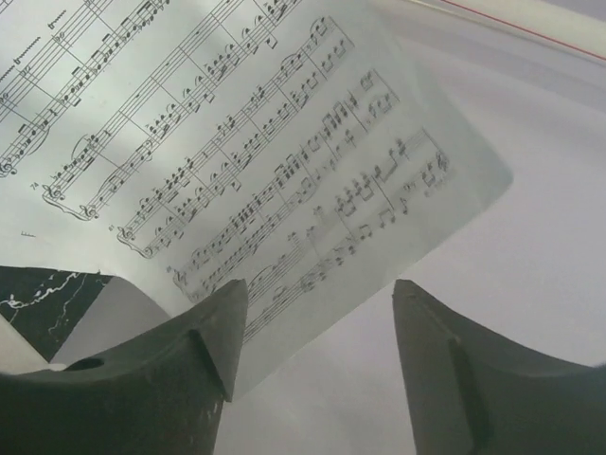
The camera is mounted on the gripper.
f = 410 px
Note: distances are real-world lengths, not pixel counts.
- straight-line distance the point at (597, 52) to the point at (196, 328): 39 cm.
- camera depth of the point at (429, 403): 9 cm.
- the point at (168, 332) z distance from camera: 9 cm.
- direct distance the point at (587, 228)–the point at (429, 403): 31 cm.
